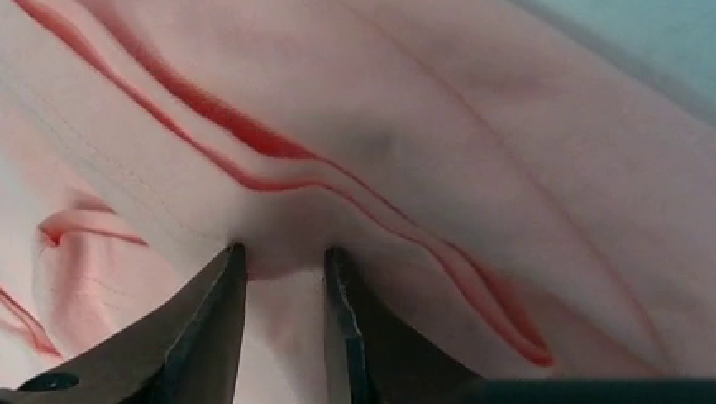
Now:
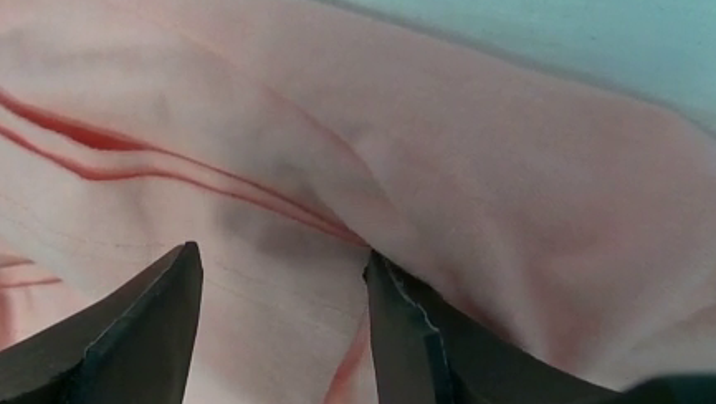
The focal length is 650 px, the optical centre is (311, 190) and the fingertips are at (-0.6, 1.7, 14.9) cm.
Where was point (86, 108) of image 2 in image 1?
[253, 99]
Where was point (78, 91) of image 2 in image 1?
[250, 78]
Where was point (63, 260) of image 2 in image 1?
[170, 243]
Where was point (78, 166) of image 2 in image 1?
[233, 167]
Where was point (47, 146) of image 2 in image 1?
[200, 136]
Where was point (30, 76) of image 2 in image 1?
[196, 45]
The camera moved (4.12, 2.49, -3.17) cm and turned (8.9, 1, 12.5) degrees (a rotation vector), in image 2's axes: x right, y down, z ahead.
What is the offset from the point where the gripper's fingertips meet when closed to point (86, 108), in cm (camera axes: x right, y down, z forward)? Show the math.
In image 1: (253, 99)
Lens distortion: small
With the camera's turn undone = (253, 99) rotated by (-8.9, -1, -12.5) degrees = (235, 216)
Shift in x = 235 − 86 = 149 px
Pixels from centre = 235 − 311 = -76 px
Depth = (focal length × move right − pixels from centre × move ahead) ÷ shift = (650 × 4.12 − (-76) × (-3.17)) ÷ 149 = (2678 − 240.92) ÷ 149 = 2437.08 ÷ 149 = 16.4 cm
Right of the camera = (x − centre x) × depth ÷ focal length = (86 − 311) × 16.4 ÷ 650 = -5.7 cm
Down from the camera = (y − centre y) × depth ÷ focal length = (108 − 190) × 16.4 ÷ 650 = -2.1 cm
Offset = (right, down, depth) − fingertips = (-5.7, -2.1, 16.4) − (-0.6, 1.7, 14.9) = (-5.1, -3.8, 1.5) cm
If I closed now, would that point be between the fingertips? no
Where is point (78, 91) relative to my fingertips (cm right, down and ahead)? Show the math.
In image 1: (250, 78)
Lens distortion: small
With the camera's turn undone = (250, 78) rotated by (-8.9, -1, -12.5) degrees = (228, 196)
Shift in x = 228 − 78 = 150 px
Pixels from centre = 228 − 311 = -83 px
Depth = (focal length × move right − pixels from centre × move ahead) ÷ shift = (650 × 4.12 − (-83) × (-3.17)) ÷ 150 = (2678 − 263.11) ÷ 150 = 2414.89 ÷ 150 = 16.1 cm
Right of the camera = (x − centre x) × depth ÷ focal length = (78 − 311) × 16.1 ÷ 650 = -5.8 cm
Down from the camera = (y − centre y) × depth ÷ focal length = (91 − 190) × 16.1 ÷ 650 = -2.5 cm
Offset = (right, down, depth) − fingertips = (-5.8, -2.5, 16.1) − (-0.6, 1.7, 14.9) = (-5.2, -4.2, 1.2) cm
If I closed now, would that point be between the fingertips? no
